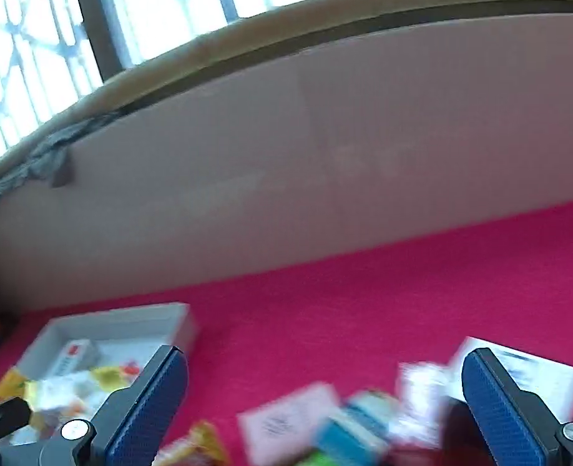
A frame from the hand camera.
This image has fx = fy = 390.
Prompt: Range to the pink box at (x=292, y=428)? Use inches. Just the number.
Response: 9.9

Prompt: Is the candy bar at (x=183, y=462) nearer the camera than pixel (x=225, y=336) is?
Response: yes

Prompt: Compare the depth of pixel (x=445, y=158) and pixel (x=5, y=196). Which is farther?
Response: pixel (x=5, y=196)

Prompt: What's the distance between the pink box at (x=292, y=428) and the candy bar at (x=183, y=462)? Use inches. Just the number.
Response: 3.6

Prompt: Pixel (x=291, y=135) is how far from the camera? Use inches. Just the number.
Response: 16.6

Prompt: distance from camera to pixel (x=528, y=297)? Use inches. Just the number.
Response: 12.4

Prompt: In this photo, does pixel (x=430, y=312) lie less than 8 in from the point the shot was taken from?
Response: no

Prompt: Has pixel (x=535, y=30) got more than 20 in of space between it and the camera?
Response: no

